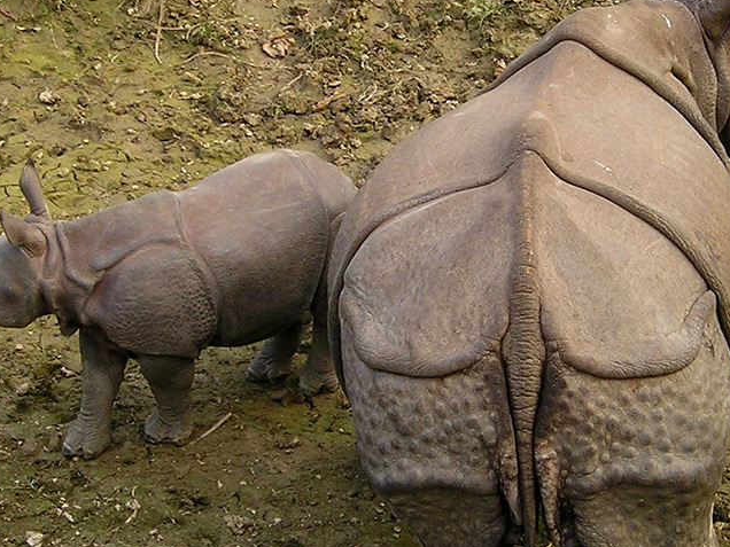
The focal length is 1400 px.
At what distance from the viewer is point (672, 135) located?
14.7 feet

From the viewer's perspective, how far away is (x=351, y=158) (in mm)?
7608

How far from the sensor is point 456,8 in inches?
332

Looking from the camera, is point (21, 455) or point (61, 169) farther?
point (61, 169)

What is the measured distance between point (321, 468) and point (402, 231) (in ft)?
6.38

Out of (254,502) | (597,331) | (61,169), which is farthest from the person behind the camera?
(61,169)

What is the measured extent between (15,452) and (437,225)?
8.82ft

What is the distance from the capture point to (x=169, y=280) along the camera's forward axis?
17.9 feet

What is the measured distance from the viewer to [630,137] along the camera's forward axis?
4311 mm

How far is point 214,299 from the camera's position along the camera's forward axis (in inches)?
217

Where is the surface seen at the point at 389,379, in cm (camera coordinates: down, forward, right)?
(28, 370, 7)

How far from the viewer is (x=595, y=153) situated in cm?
411

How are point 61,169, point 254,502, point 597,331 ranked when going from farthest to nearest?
point 61,169 → point 254,502 → point 597,331

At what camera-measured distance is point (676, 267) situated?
152 inches

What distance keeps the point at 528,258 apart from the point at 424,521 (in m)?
0.78

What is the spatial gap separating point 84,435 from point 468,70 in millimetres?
3474

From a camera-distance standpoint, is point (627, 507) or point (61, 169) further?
point (61, 169)

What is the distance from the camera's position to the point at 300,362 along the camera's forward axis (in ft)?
21.2

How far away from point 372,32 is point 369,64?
296mm

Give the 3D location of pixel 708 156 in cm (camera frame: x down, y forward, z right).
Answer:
(-38, 450, 112)

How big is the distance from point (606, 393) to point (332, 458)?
2.42 metres

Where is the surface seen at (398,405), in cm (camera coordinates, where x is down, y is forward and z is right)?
(35, 367, 9)
